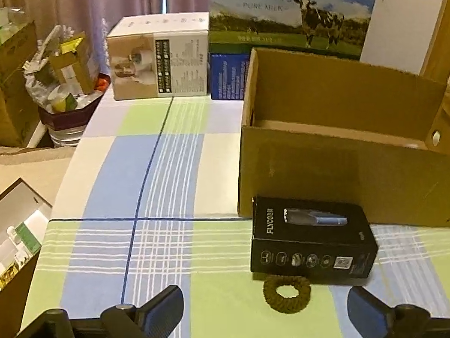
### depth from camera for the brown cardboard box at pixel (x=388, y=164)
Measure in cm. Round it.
around 32 cm

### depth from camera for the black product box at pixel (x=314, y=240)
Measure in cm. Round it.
around 31 cm

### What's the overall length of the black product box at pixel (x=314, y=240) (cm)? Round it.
around 12 cm

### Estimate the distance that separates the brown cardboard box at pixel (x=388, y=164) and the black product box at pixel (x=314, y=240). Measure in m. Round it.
around 0.11 m

